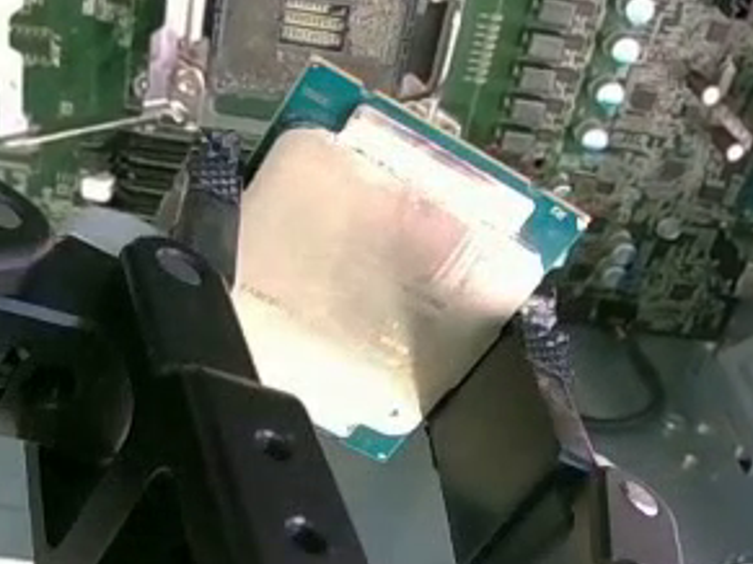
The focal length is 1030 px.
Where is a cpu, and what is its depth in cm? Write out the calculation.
Position in the image: (420, 291)
Edges: (244, 194), (491, 345)
Size in pixels = sqrt((491 - 244)^2 + (345 - 194)^2) = 289 px
Real size: about 4.2 cm
Depth = focal length * real size / size in pixels = 1030 * 4.2 / 289 = 15.0 cm
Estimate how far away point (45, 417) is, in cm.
10.8
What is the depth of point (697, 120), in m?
0.319
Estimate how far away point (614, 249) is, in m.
0.340
